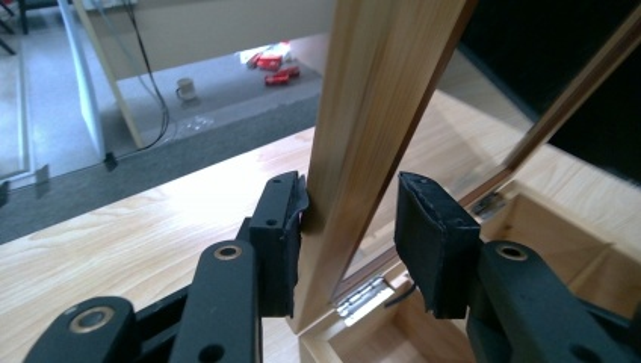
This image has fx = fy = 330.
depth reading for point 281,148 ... 440 mm
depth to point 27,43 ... 2445 mm
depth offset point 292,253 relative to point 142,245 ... -241 mm
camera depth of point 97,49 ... 1200 mm
